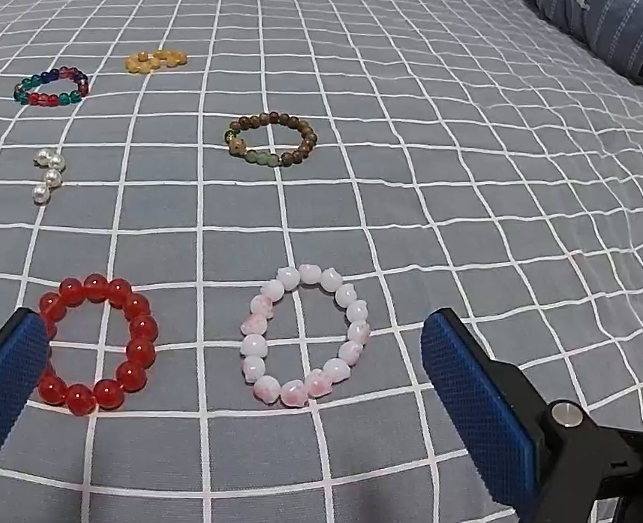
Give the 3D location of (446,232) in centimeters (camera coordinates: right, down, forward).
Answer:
(8.2, -1.7, 29.3)

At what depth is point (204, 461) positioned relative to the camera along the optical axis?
17.9cm

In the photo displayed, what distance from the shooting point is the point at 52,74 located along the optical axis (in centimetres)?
33.3

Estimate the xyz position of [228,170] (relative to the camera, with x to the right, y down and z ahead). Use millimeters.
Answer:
(-60, -58, 290)

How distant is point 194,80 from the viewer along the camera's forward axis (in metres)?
0.359

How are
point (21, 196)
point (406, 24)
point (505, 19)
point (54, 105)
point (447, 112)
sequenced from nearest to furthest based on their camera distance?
1. point (21, 196)
2. point (54, 105)
3. point (447, 112)
4. point (406, 24)
5. point (505, 19)

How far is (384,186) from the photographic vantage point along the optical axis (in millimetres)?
308

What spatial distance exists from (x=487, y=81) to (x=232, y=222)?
337 mm

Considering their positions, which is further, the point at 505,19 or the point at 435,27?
the point at 505,19

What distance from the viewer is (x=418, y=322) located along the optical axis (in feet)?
0.801

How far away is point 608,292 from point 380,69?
292mm

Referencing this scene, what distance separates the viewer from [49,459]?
16.1cm

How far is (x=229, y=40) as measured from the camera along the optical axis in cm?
42.1

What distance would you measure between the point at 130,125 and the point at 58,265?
0.417ft

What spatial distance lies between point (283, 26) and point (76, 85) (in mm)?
241

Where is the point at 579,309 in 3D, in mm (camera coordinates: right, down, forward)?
(169, 37, 267)

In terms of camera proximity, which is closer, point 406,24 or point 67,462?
point 67,462

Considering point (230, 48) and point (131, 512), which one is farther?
point (230, 48)

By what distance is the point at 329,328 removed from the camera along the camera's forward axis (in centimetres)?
23.5

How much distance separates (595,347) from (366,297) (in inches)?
5.92

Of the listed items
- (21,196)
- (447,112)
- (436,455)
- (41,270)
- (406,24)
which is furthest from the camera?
(406,24)

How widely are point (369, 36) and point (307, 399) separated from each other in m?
0.425

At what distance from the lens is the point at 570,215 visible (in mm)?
326
